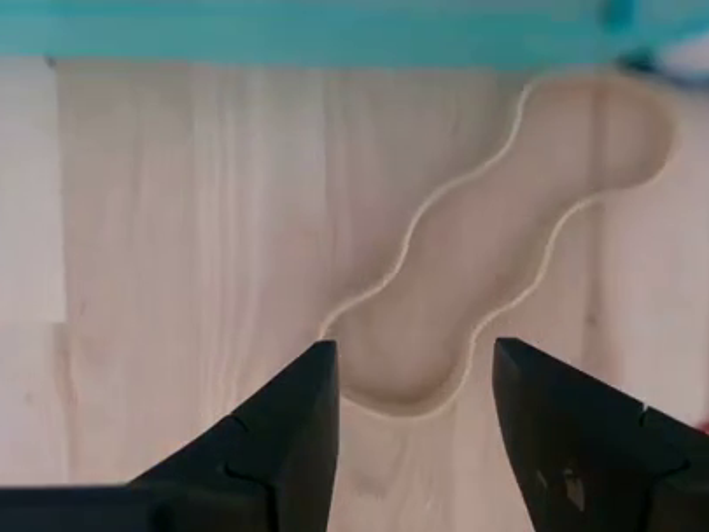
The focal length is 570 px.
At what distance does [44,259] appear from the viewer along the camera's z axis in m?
0.200

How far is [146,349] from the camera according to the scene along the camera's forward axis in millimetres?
203

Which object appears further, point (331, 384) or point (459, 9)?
point (459, 9)

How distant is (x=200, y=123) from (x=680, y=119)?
168mm

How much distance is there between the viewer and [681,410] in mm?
207

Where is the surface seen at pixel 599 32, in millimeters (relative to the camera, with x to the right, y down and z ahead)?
(85, -81, 193)

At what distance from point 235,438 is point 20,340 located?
0.560 feet

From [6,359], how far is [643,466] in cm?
21.2

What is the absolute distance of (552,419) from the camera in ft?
0.262

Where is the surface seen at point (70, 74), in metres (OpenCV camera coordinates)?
(-0.098, -0.066, 0.194)

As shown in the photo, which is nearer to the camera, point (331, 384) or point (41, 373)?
point (331, 384)

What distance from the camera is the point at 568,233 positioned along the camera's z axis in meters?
0.200

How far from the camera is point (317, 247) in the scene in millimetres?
200

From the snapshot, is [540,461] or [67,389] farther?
[67,389]

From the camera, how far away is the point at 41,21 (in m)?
0.192

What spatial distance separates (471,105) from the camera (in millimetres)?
196

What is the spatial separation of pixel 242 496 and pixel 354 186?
155 millimetres

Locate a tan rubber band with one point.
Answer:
(494, 235)
